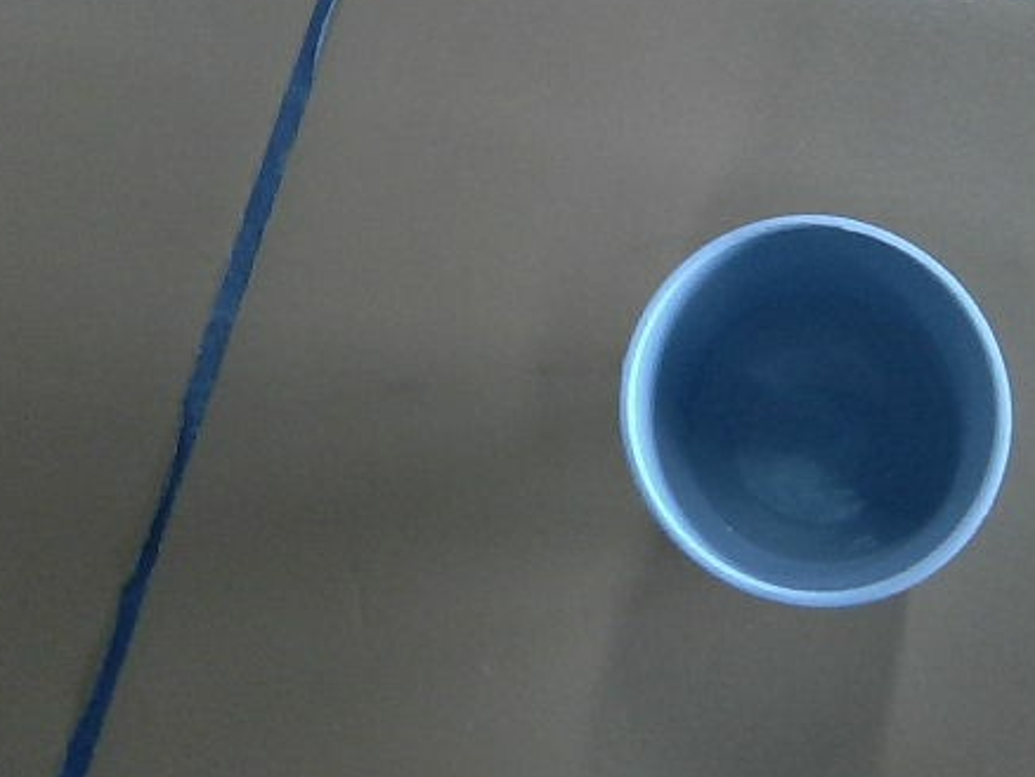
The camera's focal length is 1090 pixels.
What's the grasp width for the cup? I need it in centimetres. I'd estimate 7.8 cm.
